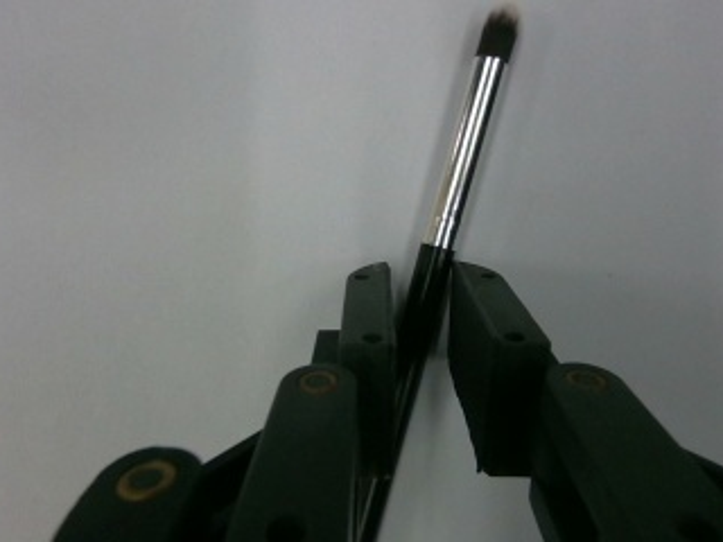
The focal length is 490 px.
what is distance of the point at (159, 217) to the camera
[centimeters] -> 11.8cm
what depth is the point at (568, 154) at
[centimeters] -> 11.0cm
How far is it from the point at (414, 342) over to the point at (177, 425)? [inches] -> 2.5in
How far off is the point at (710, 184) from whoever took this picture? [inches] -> 4.2in
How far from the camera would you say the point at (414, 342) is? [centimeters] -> 9.7cm
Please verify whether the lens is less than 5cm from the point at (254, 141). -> Nope
